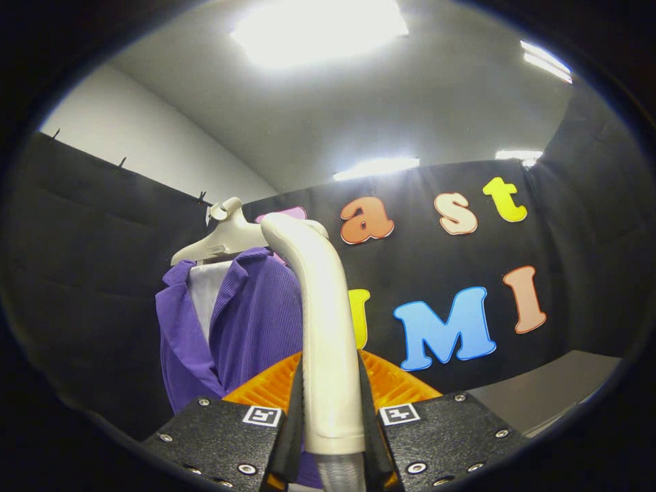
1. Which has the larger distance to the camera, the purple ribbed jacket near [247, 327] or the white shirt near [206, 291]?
the white shirt
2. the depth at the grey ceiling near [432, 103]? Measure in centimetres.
173.3cm
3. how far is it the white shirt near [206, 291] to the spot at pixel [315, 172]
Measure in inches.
122.6in
